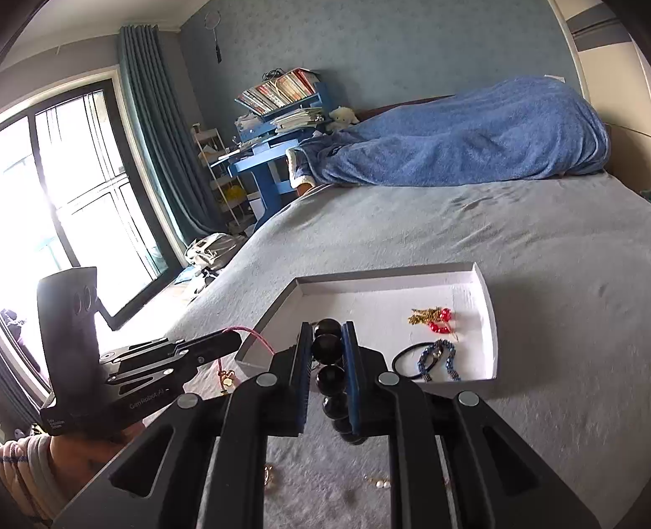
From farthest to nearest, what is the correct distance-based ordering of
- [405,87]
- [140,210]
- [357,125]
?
[140,210], [405,87], [357,125]

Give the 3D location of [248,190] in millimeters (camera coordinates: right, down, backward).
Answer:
(-695, -675, -2202)

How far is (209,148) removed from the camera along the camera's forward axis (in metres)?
1.93

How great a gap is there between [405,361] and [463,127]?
962mm

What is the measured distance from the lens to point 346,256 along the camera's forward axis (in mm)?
532

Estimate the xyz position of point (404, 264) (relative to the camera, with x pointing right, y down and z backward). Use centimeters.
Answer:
(13.9, -0.1, -44.0)

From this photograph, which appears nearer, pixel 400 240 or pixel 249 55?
pixel 400 240

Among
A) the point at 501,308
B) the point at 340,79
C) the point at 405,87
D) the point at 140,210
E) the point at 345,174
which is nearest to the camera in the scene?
the point at 501,308

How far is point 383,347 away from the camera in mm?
286

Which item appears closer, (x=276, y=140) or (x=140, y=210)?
(x=276, y=140)

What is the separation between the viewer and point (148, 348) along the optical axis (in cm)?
17.5

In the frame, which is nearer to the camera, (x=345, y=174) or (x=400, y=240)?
(x=400, y=240)

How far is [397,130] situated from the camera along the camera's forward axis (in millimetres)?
1045

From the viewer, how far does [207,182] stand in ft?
6.45

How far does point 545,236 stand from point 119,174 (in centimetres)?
243.5

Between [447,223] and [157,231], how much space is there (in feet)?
6.89

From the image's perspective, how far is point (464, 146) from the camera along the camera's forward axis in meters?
0.76

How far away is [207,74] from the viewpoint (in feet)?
5.62

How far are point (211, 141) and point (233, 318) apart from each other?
6.968ft

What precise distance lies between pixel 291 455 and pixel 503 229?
0.52 metres

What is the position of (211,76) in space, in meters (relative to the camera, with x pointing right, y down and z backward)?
(-1.036, -1.723, -1.717)

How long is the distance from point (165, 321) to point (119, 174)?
1279mm

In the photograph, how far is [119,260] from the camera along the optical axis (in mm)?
1535
